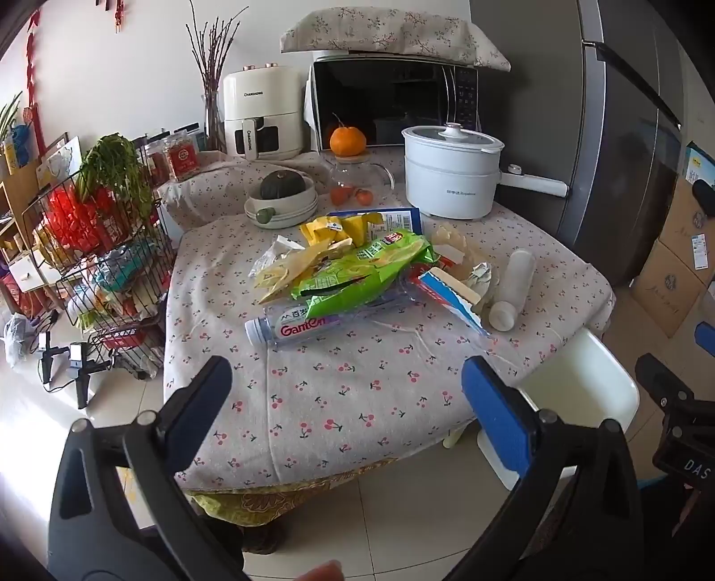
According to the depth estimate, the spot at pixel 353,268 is 0.32 metres from the camera.
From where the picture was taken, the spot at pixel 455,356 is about 0.31 metres away.
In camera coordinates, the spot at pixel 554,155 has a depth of 0.53 metres.
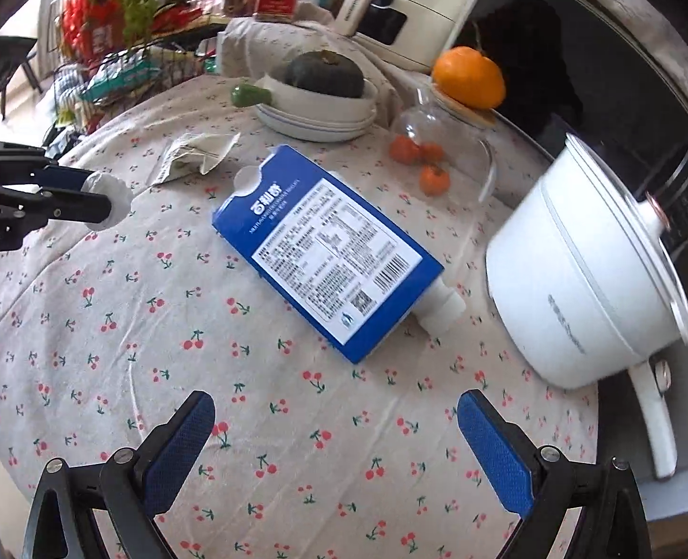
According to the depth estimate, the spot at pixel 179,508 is 0.12 metres from the camera.
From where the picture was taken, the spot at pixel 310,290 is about 0.20 metres away.
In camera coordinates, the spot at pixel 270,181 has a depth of 0.21 metres.
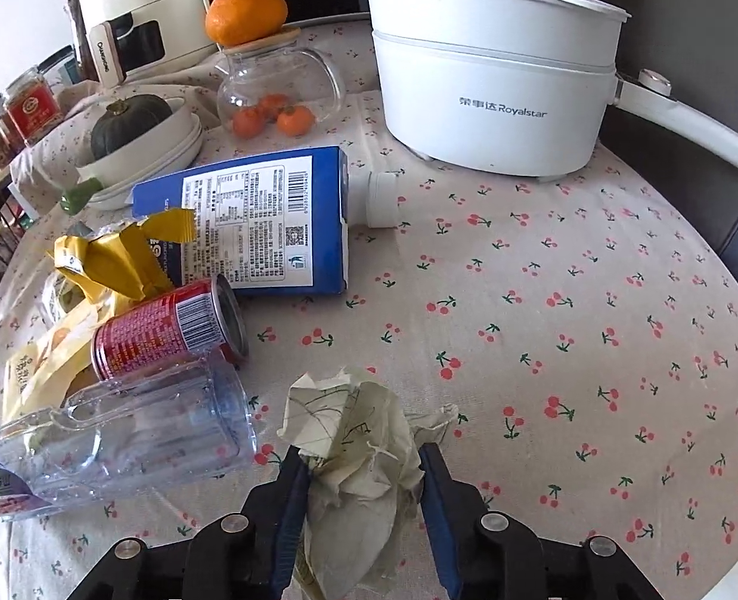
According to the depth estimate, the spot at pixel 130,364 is 0.16 metres from the camera.
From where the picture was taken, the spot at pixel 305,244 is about 0.21 metres away.
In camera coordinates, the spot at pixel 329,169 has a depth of 0.21 metres.
